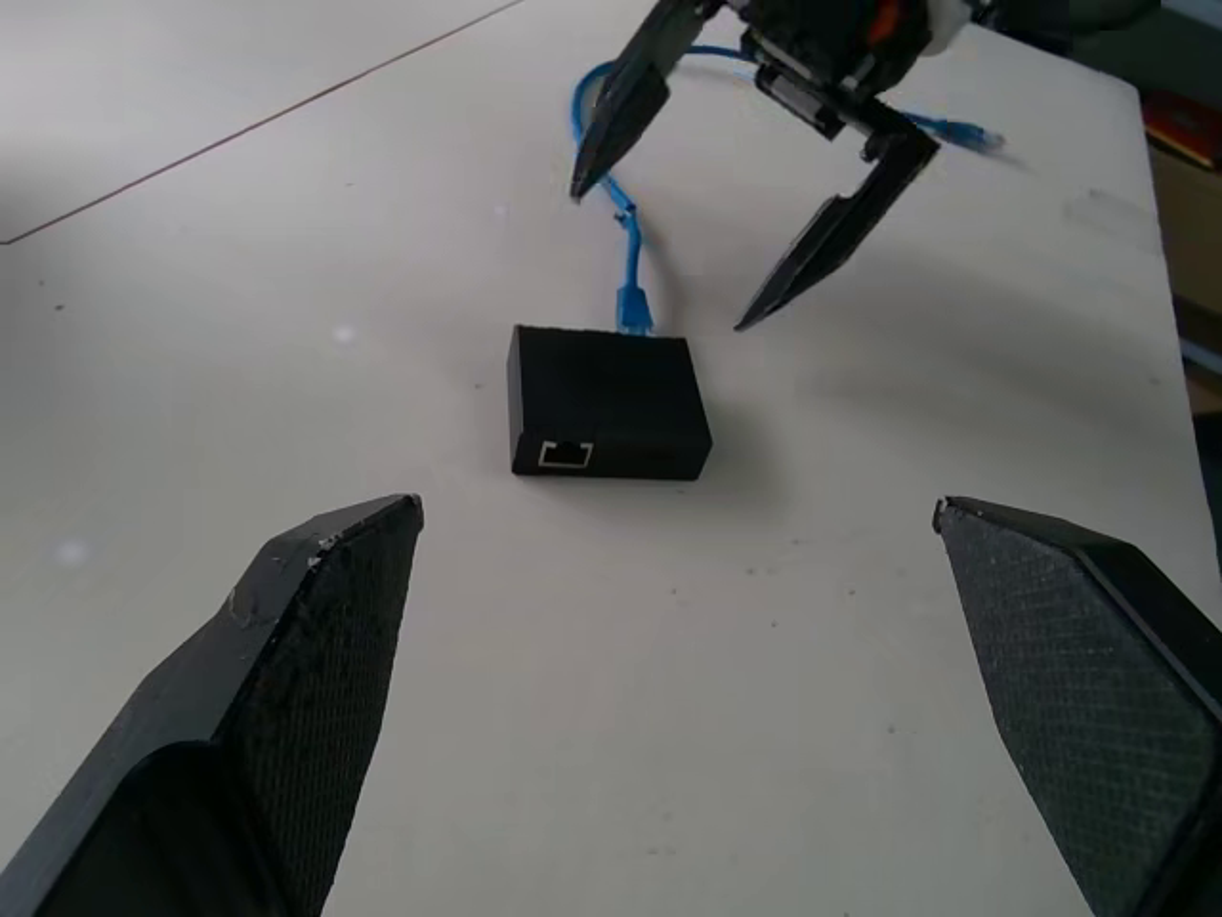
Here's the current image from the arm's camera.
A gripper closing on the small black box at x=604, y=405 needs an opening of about 56 millimeters.
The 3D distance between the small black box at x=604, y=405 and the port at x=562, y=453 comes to 18 millimeters.
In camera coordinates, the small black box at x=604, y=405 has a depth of 215 millimeters.
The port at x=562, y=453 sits 213 millimeters from the camera.
